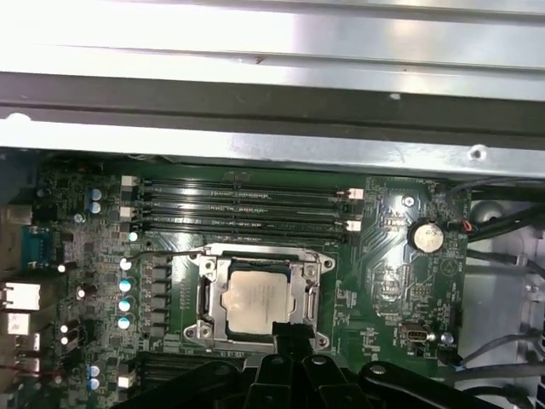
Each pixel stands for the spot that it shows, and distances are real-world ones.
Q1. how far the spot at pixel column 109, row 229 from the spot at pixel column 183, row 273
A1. distance from the spot at pixel column 109, row 229 to the spot at pixel column 183, row 273 is roughly 62 mm

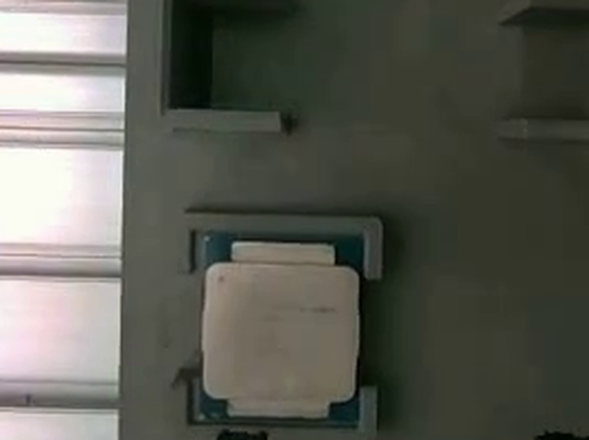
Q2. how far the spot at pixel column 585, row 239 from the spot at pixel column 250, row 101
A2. distance from the spot at pixel column 585, row 239 to the spot at pixel column 250, row 101 is roughly 106 mm

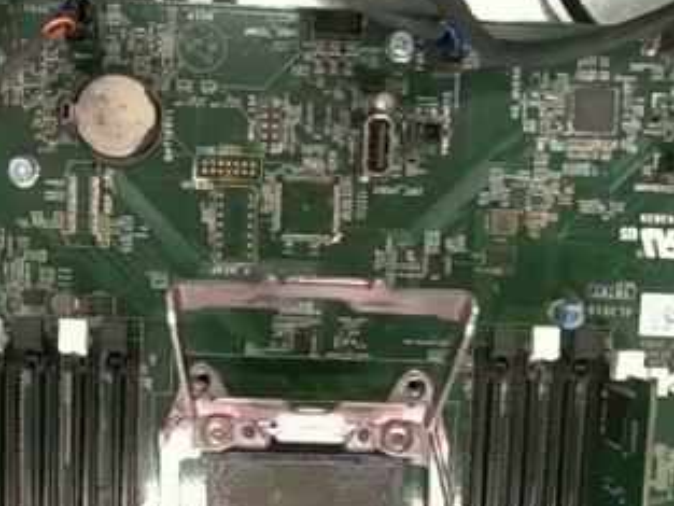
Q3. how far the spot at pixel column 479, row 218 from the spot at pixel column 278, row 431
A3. distance from the spot at pixel column 479, row 218 to the spot at pixel column 278, row 431 is roughly 77 mm

